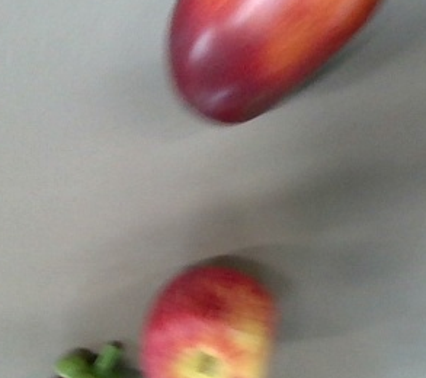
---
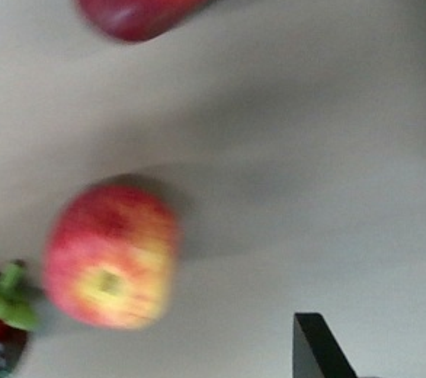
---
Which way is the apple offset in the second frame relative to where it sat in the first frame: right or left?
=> left
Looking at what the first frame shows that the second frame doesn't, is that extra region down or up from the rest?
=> up
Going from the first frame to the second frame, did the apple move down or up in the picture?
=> up
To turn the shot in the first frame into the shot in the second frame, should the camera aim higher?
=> no
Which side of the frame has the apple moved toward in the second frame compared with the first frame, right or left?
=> left
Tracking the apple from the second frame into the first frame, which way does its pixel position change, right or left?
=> right
